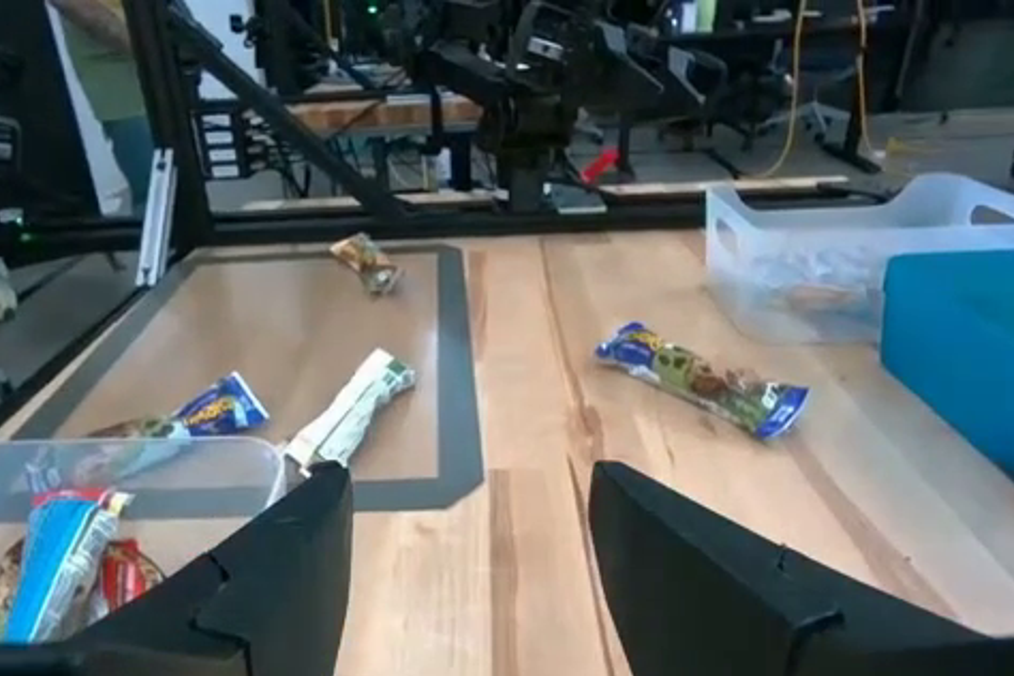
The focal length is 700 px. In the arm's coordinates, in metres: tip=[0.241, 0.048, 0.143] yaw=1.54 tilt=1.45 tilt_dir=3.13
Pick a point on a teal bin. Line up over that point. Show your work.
Teal bin: pixel (1002, 388)
Spot straight below the gripper: below the image
Offset right in the image: about 0.267 m
Offset up in the image: about 0.217 m
Image right, in the arm's axes = (cos(yaw), sin(yaw)) = (cos(1.54), sin(1.54)) = (0.031, 1.000)
Image up, in the arm's axes = (-sin(yaw), cos(yaw)) = (-1.000, 0.031)
Move = offset right * image right + offset up * image up = 0.267 * (0.031, 1.000) + 0.217 * (-1.000, 0.031) = (-0.209, 0.274) m
New position = tip + move = (0.241, 0.048) + (-0.209, 0.274) = (0.032, 0.322) m
Distance to move = sqrt((-0.209)^2 + 0.274^2) = 0.345 m
Already lined up (within 0.02 m)? 0.345 >= 0.02, so no
